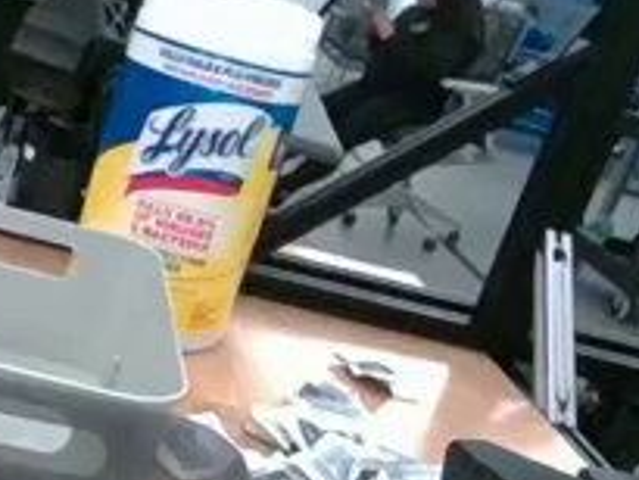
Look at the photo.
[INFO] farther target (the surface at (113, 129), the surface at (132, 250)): The surface at (113, 129)
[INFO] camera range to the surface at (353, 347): 73.9cm
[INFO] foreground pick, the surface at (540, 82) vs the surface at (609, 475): The surface at (609, 475)
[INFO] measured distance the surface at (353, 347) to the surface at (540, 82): 24.3cm
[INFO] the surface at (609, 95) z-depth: 80.7cm
